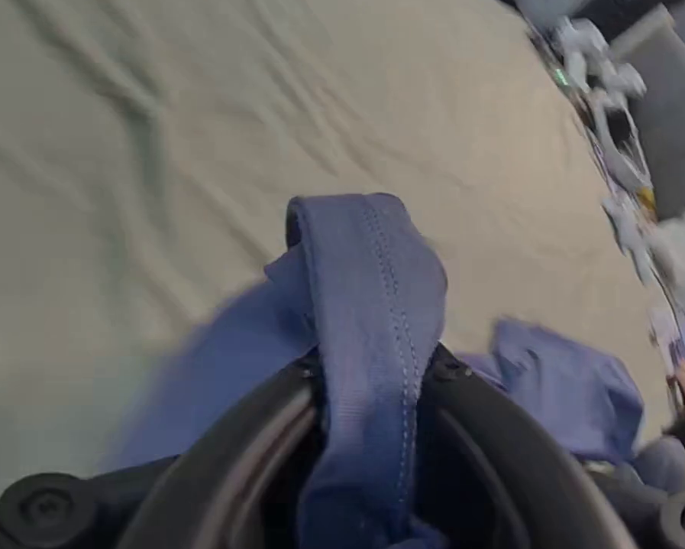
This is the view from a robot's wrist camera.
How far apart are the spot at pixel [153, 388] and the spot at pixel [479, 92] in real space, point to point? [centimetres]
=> 65.8 centimetres
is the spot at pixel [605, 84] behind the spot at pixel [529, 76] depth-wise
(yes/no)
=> Yes
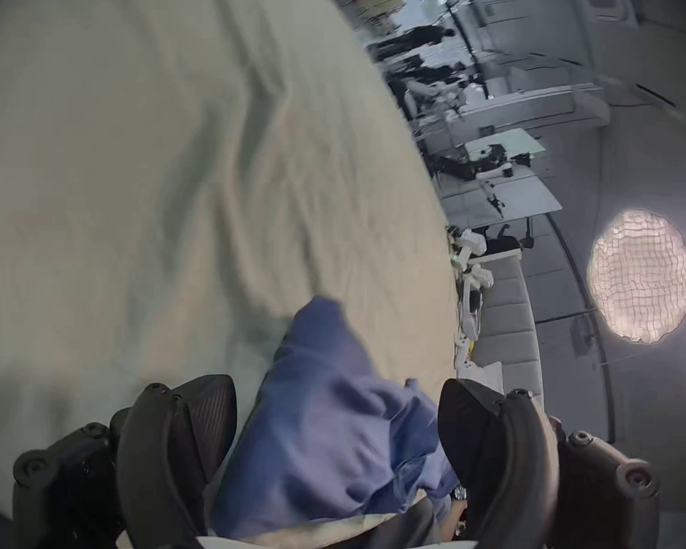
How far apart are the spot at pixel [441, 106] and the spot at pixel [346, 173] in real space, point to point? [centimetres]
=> 419.1 centimetres
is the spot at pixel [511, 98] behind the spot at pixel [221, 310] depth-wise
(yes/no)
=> Yes
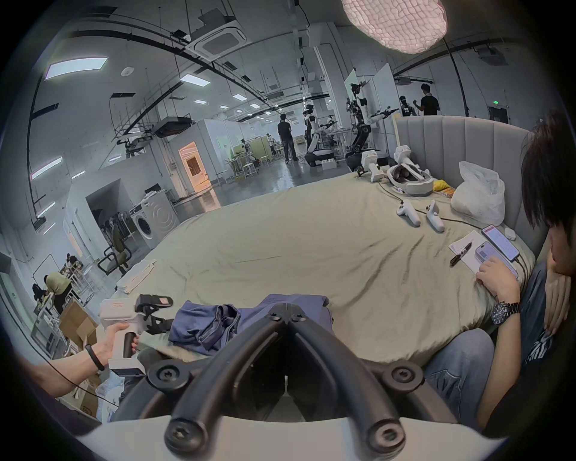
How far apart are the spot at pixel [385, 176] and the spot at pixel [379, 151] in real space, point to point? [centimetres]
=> 211.0 centimetres
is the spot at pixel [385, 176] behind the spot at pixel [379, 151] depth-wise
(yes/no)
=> No
